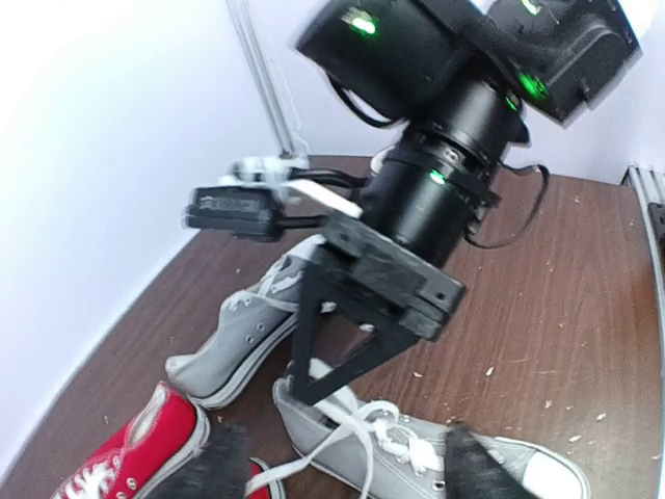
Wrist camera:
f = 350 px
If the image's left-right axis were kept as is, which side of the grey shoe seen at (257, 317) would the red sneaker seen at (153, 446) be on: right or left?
left
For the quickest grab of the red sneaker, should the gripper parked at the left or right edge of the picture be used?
left
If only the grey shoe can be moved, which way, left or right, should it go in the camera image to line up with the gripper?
right
